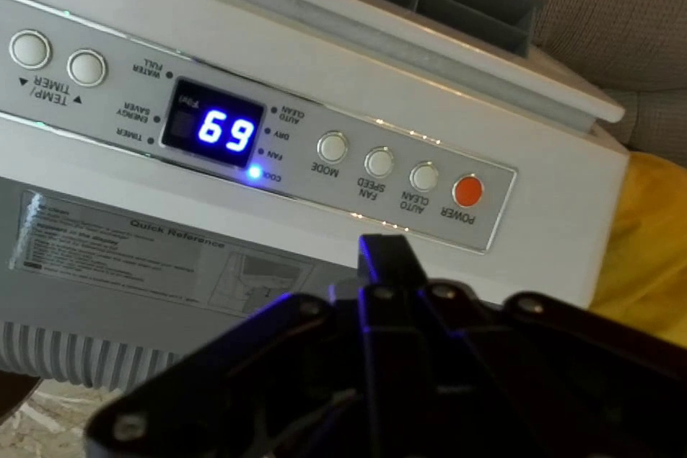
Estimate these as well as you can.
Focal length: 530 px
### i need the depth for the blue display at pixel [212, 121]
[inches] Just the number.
9.5

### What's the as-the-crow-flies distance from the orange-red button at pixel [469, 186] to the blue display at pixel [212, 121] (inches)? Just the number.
5.4

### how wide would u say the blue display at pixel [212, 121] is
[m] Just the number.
0.040

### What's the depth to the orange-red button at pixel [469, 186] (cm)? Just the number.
27.6

